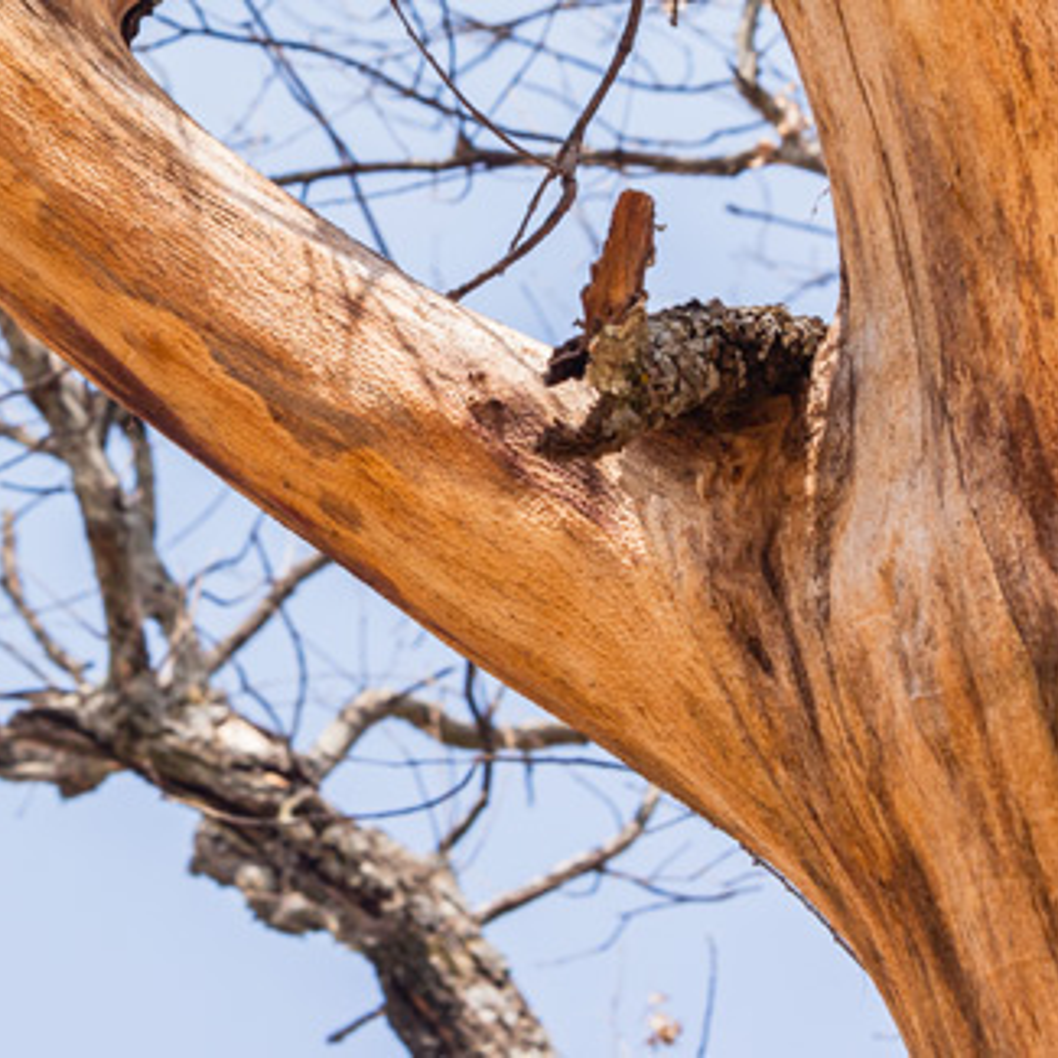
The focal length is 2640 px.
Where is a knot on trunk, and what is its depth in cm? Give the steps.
Position in the image: (678, 369)
Opposite edges: (545, 431), (825, 330)
Span in the image = sqrt((825 - 545)^2 + (431 - 330)^2) = 298 px
True span: about 15.0 cm
Depth = focal length * true span / span in the image = 2640 * 15.0 / 298 = 132.9 cm
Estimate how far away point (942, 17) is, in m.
1.32
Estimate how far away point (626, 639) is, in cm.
134.8
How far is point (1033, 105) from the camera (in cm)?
131.2
